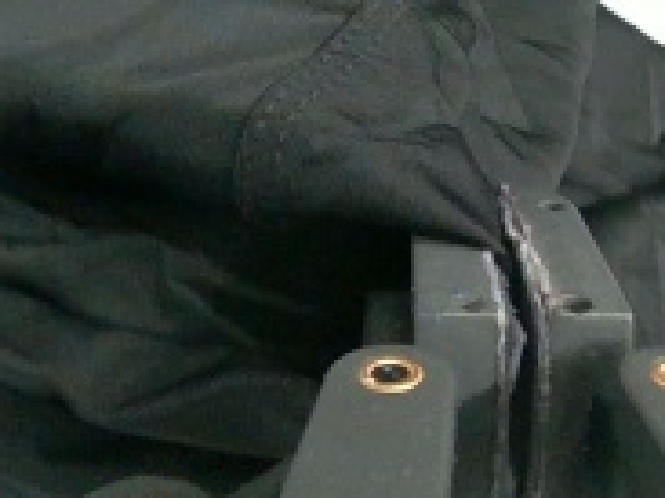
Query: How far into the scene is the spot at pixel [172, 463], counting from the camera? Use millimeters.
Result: 117 mm
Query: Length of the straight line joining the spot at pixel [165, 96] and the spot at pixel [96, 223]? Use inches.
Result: 1.0 in
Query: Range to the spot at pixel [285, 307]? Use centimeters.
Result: 13.6 cm
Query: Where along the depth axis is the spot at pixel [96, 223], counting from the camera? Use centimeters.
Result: 13.5 cm
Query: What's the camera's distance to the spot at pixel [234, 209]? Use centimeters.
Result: 12.9 cm
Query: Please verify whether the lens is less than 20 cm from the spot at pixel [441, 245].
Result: yes
